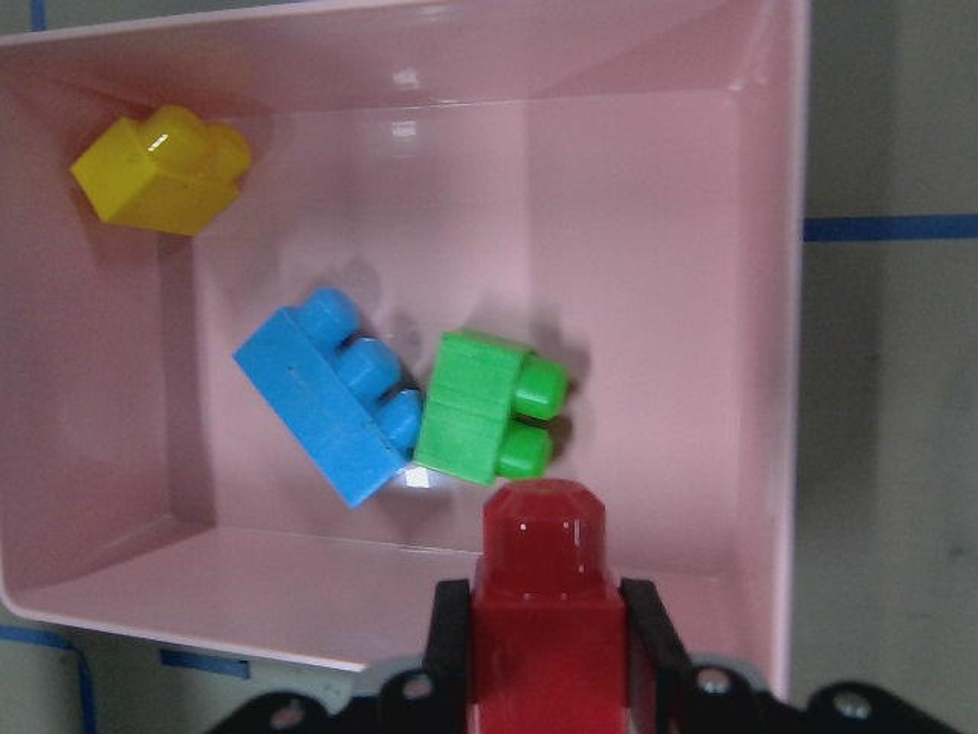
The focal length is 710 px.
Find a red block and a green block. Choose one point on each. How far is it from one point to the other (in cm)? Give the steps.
Red block: pixel (547, 610), depth ~ 14.0 cm
Green block: pixel (491, 381), depth ~ 31.5 cm
Offset in the image plane ~ 4.3 cm
Depth offset = 31.5 - 14.0 = 17.5 cm
Distance = sqrt(offset in the image plane**2 + depth offset**2) = sqrt(4.3**2 + 17.5**2) = 18.0 cm
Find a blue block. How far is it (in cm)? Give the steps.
Location: (327, 383)
Opposite edges: (278, 310), (401, 468)
Apparent size = sqrt((401 - 278)**2 + (468 - 310)**2) = 200 px
Physical size ~ 9.5 cm
Depth = focal length * physical size / apparent size = 710 * 9.5 / 200 = 33.7 cm
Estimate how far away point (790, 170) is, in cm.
21.8
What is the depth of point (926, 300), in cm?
30.2
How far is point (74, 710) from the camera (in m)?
0.444
